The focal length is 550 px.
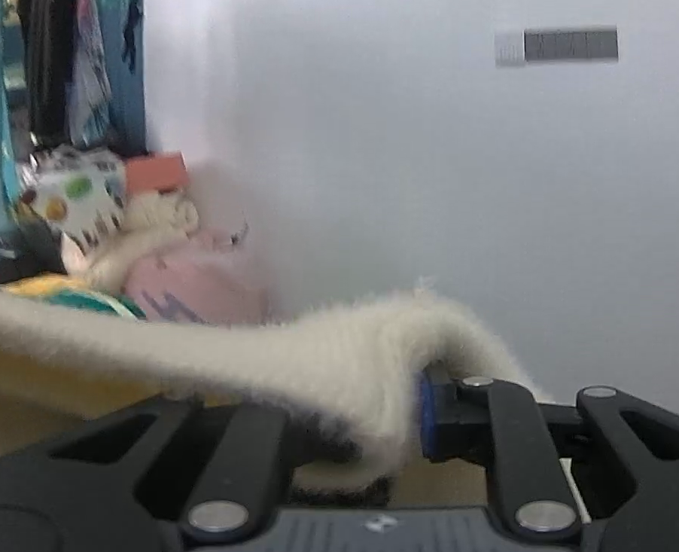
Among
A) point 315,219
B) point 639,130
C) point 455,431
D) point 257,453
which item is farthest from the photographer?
point 315,219

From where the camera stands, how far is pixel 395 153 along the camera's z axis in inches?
60.30

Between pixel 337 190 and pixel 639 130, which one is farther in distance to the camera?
pixel 337 190

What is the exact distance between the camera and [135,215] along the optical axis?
160.4 centimetres

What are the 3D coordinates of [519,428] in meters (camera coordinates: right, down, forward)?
(0.027, 0.024, 0.081)

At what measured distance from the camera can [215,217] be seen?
1890mm

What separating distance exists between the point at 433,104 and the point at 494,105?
0.172 metres

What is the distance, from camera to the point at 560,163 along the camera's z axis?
4.339 ft

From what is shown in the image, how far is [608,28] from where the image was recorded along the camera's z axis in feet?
3.864

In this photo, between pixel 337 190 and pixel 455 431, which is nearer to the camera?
pixel 455 431

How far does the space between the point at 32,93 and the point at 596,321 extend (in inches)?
67.02

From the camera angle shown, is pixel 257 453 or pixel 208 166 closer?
pixel 257 453

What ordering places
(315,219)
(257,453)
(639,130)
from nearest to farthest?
(257,453) < (639,130) < (315,219)

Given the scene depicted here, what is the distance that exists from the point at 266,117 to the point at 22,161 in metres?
0.806

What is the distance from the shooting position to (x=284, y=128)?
1.686m

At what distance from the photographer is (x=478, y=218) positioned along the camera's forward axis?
1460mm

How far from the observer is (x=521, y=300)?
1.449m

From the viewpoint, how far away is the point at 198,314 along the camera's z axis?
1.472 meters

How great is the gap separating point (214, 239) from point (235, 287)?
0.680 feet

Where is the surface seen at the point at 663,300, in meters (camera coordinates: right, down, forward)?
(0.825, 0.079, 1.265)

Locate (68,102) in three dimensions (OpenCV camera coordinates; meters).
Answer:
(-0.777, -0.471, 1.398)

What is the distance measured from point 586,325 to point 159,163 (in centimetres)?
139.4

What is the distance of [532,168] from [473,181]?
163 millimetres
